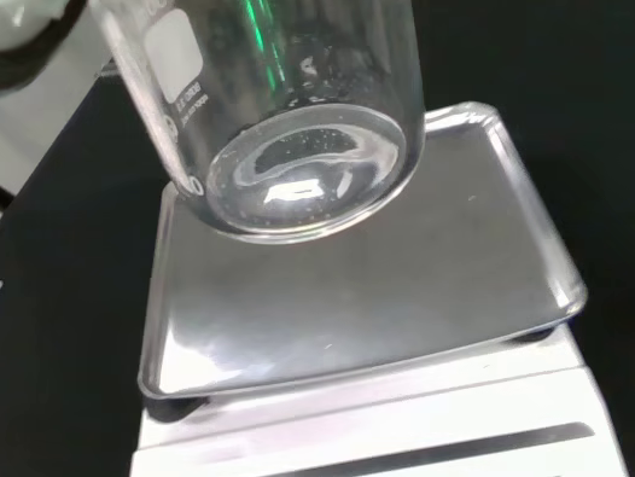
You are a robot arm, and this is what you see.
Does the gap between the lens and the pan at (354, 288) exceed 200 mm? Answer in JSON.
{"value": true}
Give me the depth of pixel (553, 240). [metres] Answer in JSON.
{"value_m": 0.318}
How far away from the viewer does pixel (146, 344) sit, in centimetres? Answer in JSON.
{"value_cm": 33.0}
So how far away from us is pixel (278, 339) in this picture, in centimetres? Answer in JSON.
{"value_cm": 32.0}
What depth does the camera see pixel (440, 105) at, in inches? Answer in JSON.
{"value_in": 19.0}
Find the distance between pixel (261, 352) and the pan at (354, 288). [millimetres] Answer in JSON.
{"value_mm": 51}
